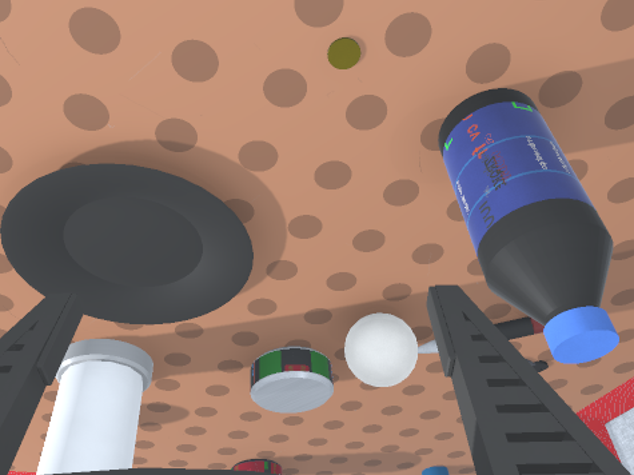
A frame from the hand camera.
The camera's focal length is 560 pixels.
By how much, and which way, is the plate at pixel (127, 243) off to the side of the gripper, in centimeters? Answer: 12.6 to the left
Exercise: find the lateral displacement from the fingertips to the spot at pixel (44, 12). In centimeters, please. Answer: 12.7 to the left
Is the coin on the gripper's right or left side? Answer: right
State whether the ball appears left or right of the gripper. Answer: right
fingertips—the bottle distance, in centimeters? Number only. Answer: 21.8
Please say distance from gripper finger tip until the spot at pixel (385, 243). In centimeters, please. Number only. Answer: 36.0
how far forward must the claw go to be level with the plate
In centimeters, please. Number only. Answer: 27.1
